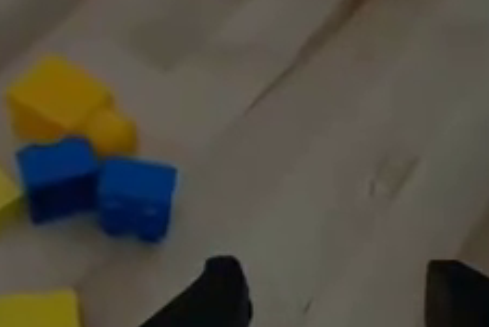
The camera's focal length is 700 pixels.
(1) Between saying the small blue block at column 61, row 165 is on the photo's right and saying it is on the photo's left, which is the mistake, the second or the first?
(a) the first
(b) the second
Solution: (a) the first
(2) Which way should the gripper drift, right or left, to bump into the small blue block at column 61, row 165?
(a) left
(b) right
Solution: (a) left
